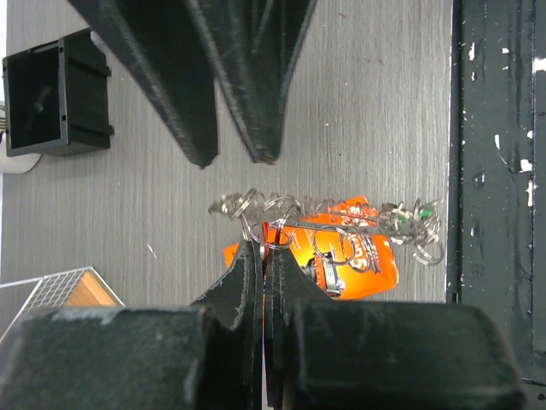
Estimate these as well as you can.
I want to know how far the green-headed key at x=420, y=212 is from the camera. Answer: 0.35 meters
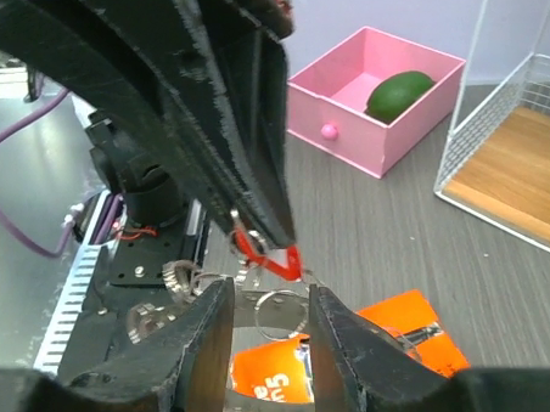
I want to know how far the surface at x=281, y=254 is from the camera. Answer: 0.19 meters
